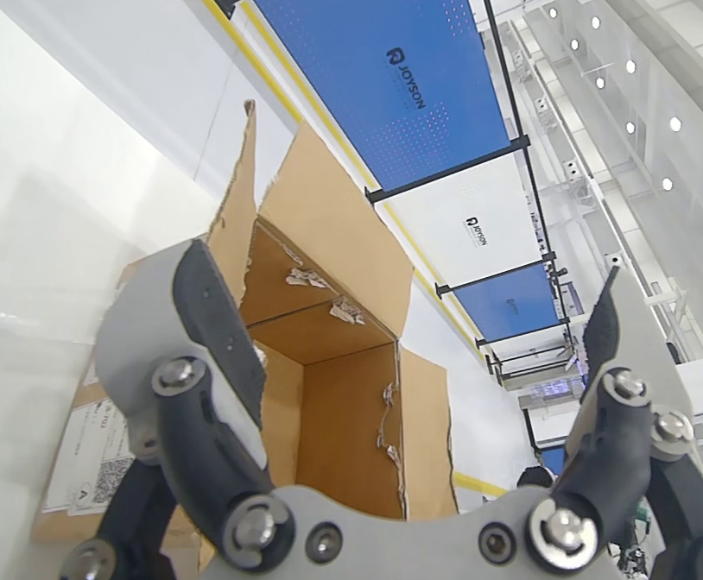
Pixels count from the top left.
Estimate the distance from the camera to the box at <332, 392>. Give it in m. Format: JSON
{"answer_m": 0.60}
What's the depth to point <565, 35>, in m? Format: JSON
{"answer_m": 6.00}
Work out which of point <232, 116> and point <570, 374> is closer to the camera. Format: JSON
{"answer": "point <232, 116>"}
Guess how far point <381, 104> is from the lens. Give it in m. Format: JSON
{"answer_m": 2.33}
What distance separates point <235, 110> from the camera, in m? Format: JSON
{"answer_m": 1.81}
